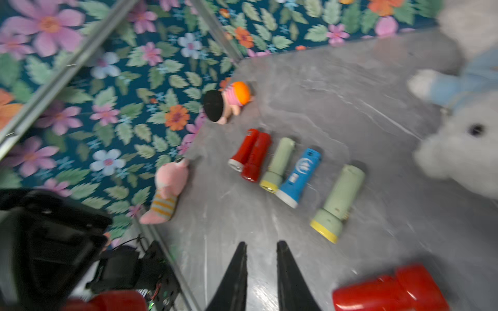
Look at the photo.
[INFO] the small red flashlight near (239,159) lateral offset from jaws: 0.048 metres to the left
[INFO] axial distance tip to the small red flashlight near (239,159): 0.336 metres
